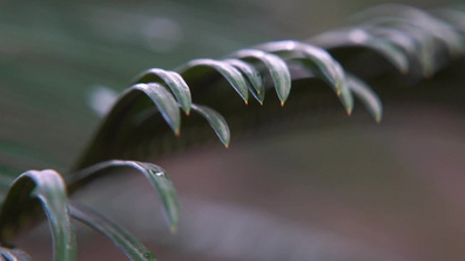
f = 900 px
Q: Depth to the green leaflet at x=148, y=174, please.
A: 34.5 cm.
